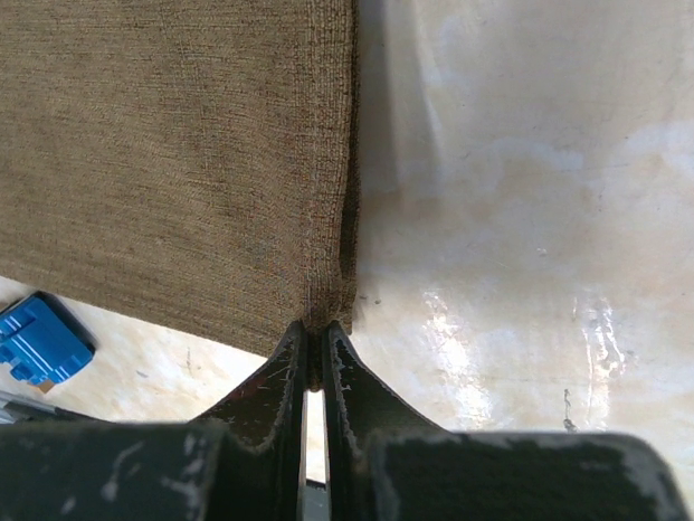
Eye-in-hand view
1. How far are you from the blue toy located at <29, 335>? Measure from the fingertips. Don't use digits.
twenty-four centimetres
